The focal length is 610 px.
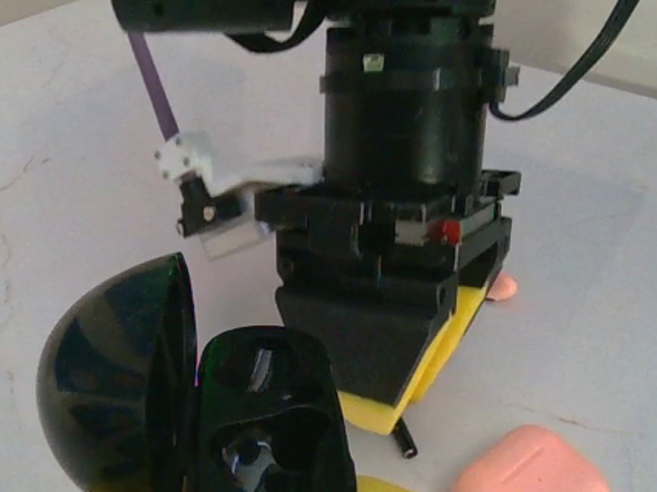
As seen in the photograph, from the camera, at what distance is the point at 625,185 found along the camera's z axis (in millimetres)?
465

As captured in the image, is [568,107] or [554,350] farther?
[568,107]

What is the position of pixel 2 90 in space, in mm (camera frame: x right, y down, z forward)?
(-266, -128, 476)

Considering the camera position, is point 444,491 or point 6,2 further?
point 6,2

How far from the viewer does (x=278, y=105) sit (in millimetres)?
508

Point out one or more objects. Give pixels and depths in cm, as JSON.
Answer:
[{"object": "lid", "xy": [117, 395], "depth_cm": 6.1}, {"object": "charging case", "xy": [272, 457], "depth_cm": 7.8}]

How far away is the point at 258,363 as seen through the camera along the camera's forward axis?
3.73 inches

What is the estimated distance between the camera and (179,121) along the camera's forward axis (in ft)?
1.539

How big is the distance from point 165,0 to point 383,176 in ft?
0.290

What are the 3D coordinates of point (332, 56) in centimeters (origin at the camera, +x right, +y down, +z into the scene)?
(0.1, -6.4, 21.3)

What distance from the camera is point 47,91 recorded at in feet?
1.584

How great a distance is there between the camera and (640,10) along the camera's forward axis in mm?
625

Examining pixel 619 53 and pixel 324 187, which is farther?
pixel 619 53

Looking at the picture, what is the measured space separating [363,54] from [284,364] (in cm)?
13.4

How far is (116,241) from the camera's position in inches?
13.58

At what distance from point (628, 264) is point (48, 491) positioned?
34.7 cm

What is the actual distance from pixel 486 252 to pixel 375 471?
0.328 feet

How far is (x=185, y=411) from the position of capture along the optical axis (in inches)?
3.09
